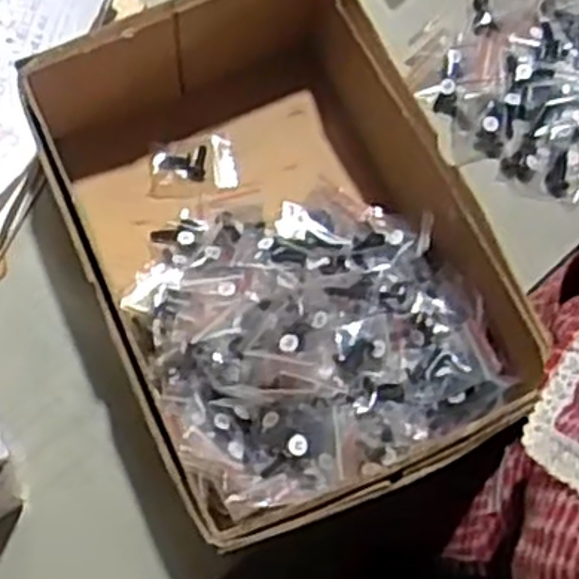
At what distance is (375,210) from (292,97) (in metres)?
0.107

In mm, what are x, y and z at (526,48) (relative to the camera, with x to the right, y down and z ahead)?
(161, -165, 653)

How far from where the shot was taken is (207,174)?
0.624 meters

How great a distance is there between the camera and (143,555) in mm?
563

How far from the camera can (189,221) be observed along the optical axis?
1.985ft

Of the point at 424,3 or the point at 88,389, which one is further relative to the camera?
the point at 424,3

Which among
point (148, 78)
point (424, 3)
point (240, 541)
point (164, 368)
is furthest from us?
point (424, 3)

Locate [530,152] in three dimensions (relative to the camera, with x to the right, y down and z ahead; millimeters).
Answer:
(163, -93, 646)

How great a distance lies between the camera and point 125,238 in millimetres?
608

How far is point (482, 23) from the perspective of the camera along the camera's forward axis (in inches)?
26.25

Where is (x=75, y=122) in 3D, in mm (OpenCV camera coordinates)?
(-141, -110, 601)

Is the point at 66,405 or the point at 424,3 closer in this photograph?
the point at 66,405

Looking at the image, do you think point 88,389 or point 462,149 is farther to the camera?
point 462,149

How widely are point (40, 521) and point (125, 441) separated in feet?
0.234

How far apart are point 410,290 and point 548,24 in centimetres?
22.6

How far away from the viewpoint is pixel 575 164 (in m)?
0.646

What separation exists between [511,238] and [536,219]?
0.069 feet

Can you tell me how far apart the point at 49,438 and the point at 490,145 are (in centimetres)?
35.5

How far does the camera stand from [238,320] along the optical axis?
1.801ft

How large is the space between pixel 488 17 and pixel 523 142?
96 millimetres

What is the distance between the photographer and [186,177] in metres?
0.625

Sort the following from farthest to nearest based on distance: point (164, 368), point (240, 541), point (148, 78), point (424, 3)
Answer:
point (424, 3) > point (148, 78) > point (164, 368) > point (240, 541)

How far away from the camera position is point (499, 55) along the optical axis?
2.154 feet
